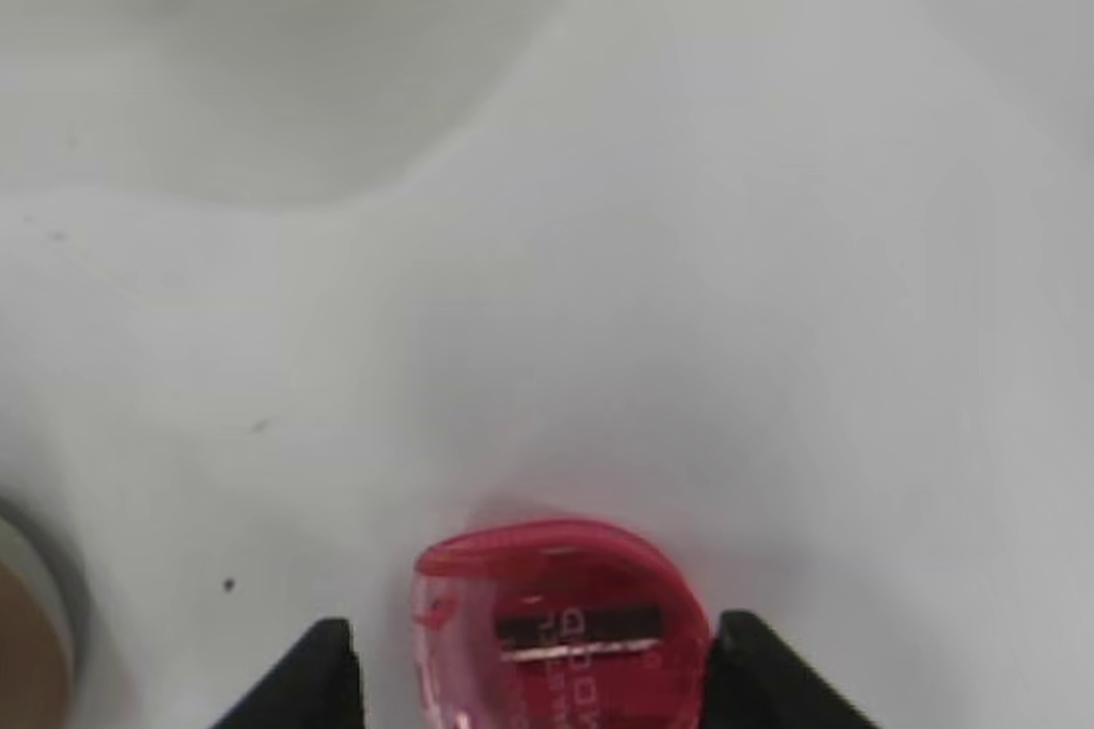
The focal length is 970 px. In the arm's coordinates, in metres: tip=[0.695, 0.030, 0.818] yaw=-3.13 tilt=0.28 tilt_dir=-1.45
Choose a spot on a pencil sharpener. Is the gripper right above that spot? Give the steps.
Pencil sharpener: pixel (562, 658)
Going straight down, the gripper lands at: (527, 627)
Offset right in the image ≈ 0.005 m
Offset up in the image ≈ -0.004 m
Image right, in the arm's axes = (cos(yaw), sin(yaw)) = (cos(-3.13), sin(-3.13)) = (-1.000, -0.012)
Image up, in the arm's axes = (-sin(yaw), cos(yaw)) = (0.012, -1.000)
Move = offset right * image right + offset up * image up = 0.005 * (-1.000, -0.012) + (-0.004) * (0.012, -1.000) = (-0.005, 0.004) m
Target = tip + move = (0.695, 0.030) + (-0.005, 0.004) = (0.690, 0.034) m
Length of the move = sqrt((-0.005)^2 + 0.004^2) = 0.006 m
Lined up (within 0.02 m)? 0.006 < 0.02, so yes
